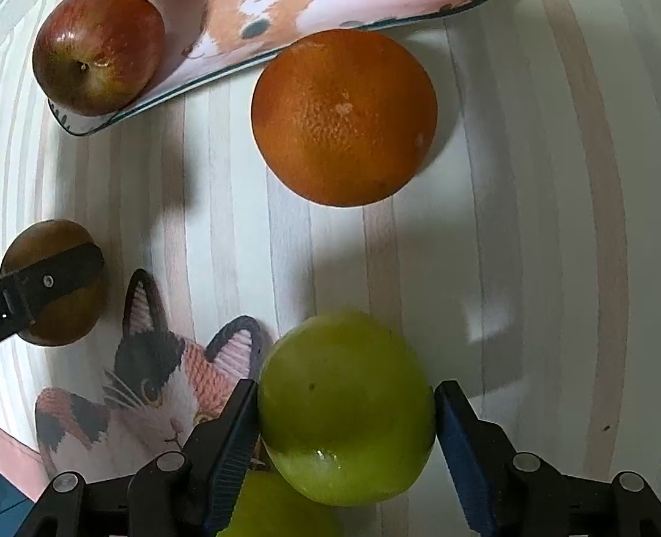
What is the distance between the camera and pixel (x=364, y=325) (cm)? 10.9 centimetres
Find the distance between pixel (x=62, y=98) and the camera. Use cm. 12.8 centimetres
Depth reading at pixel (x=390, y=202) (cm)? 13.4 centimetres
What is the depth value of pixel (x=375, y=10) (cm)? 11.7 centimetres
Where along the depth axis is pixel (x=603, y=429), counting from the camera (cm)? 10.8 centimetres
Tell me how far into the scene pixel (x=584, y=335) sits, measured from the camera. Use cm. 11.1 centimetres
